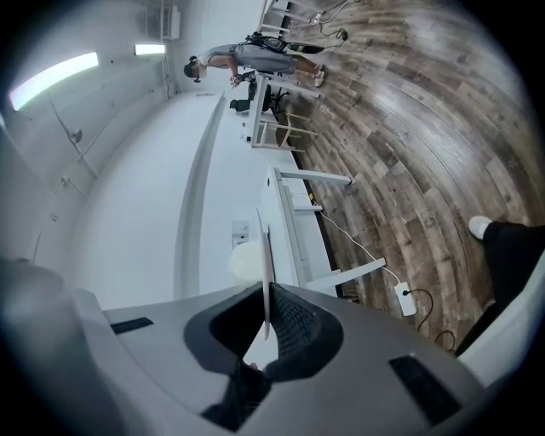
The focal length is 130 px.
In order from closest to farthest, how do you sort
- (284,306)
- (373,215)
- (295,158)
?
(284,306), (373,215), (295,158)

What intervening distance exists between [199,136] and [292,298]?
2.118m

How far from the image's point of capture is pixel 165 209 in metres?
0.953

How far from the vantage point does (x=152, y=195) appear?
3.213 ft

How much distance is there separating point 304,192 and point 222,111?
8.664 feet

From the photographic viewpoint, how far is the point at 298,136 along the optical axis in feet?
5.916

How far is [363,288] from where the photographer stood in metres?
0.883

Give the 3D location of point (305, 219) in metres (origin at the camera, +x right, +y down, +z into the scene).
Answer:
(0.371, 0.013, 1.406)

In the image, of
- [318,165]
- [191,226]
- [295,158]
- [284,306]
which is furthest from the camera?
[295,158]

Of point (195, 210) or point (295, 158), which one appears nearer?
point (195, 210)

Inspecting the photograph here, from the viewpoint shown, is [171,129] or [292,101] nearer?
[171,129]

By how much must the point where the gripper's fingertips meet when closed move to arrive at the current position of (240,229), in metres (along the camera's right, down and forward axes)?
(-0.196, 0.020, 0.707)

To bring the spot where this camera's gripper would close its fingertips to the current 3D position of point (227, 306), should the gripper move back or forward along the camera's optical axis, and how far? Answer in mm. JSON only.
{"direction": "back", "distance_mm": 40}

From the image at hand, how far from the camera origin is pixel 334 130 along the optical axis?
113.7 cm

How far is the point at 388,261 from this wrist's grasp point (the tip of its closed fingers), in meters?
1.061

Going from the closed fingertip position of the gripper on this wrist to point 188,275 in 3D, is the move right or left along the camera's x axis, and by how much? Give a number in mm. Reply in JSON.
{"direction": "left", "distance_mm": 692}

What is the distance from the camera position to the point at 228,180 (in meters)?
1.420

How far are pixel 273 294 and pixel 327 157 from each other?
5.046ft

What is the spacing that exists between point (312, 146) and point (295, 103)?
1.151 metres

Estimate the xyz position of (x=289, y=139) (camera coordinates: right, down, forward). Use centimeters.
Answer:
(31.3, -145.2, 213.5)

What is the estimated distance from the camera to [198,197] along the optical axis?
4.106ft

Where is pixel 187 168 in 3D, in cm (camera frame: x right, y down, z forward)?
(-91.6, -54.5, 120.1)

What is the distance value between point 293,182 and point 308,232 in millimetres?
702

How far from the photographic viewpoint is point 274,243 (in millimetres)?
765

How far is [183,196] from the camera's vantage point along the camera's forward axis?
1.049 meters

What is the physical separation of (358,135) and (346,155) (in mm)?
215

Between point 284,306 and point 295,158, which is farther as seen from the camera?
point 295,158
